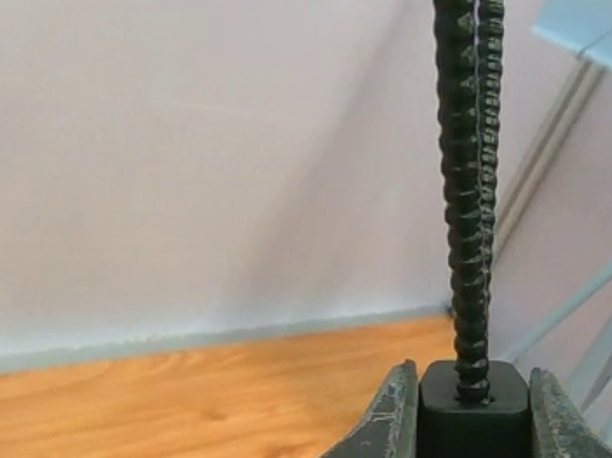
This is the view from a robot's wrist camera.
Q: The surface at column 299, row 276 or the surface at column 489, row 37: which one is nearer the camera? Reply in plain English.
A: Should be the surface at column 489, row 37.
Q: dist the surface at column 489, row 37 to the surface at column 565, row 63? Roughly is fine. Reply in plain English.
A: They're about 0.85 meters apart.
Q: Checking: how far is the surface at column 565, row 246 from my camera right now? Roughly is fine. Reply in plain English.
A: Roughly 0.93 meters from the viewpoint.
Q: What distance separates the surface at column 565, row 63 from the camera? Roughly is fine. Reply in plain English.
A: The depth is 0.89 meters.
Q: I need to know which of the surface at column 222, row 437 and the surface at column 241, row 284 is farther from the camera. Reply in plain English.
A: I think the surface at column 241, row 284.
